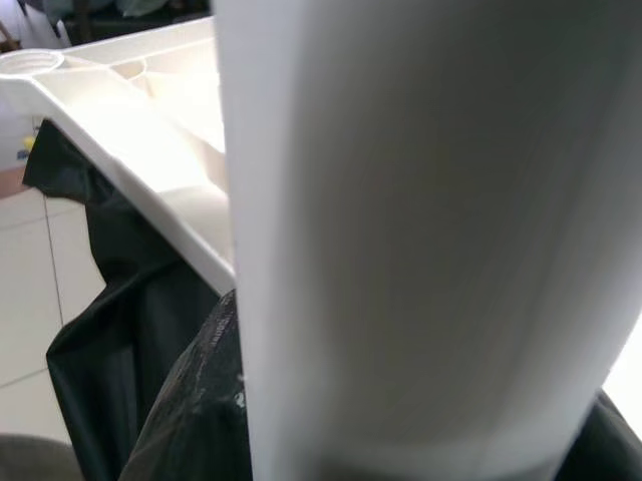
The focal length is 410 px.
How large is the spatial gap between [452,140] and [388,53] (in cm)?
1.2

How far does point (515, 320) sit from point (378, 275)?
0.02 m

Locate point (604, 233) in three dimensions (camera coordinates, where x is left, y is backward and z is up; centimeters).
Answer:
(-3.8, -5.4, 0.0)

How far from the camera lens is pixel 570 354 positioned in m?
0.06

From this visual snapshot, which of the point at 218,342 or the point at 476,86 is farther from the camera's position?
the point at 218,342

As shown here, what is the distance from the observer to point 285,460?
2.51 inches

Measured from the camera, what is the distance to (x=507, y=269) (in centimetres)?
5.4

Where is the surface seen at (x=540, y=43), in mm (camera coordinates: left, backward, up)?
(-23, -43, 20)

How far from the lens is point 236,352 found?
6.4 centimetres

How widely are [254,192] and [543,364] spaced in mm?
51

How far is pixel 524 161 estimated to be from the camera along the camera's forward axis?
0.05 metres

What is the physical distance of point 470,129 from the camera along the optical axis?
0.153 ft

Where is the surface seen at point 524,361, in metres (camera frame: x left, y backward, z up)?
(-0.031, -0.061, -0.019)

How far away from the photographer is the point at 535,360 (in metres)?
0.06

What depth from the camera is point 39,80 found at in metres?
0.24

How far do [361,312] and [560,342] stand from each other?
31 mm

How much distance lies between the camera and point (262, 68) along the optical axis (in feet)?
0.17

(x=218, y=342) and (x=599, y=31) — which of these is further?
(x=218, y=342)
